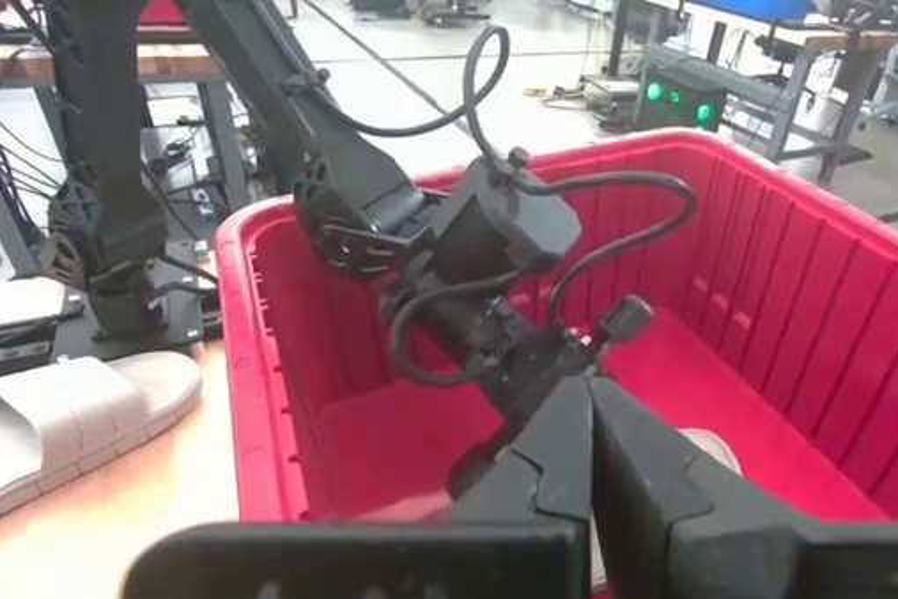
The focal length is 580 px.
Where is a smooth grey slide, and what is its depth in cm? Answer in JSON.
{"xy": [73, 410], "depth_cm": 44.3}
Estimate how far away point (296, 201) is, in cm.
37.9
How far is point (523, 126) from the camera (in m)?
3.68
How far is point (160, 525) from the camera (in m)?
0.43
